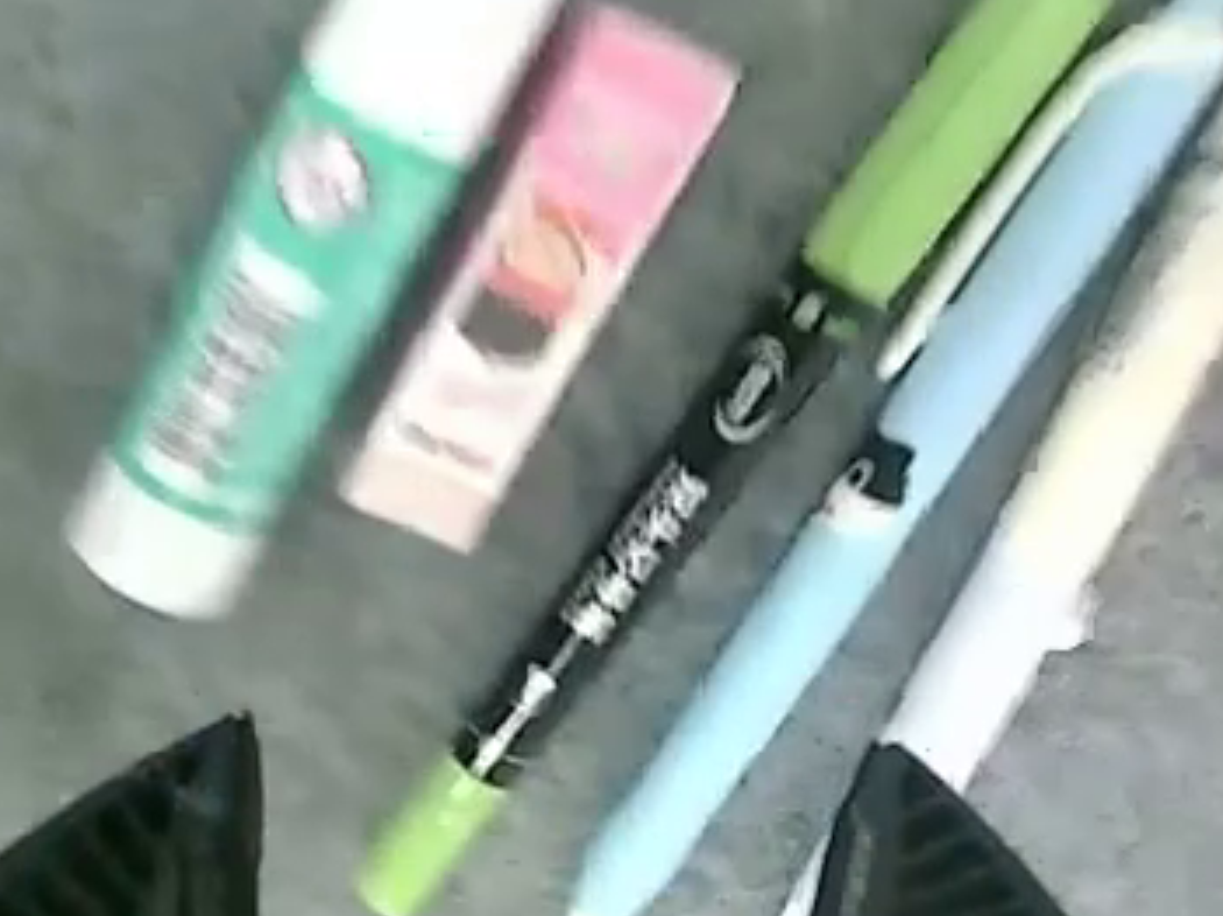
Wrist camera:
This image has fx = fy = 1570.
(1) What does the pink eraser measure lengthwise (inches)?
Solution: 2.3in.
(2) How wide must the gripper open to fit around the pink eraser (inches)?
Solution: 0.6in.
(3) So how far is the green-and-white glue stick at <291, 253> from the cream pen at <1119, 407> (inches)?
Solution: 3.8in.
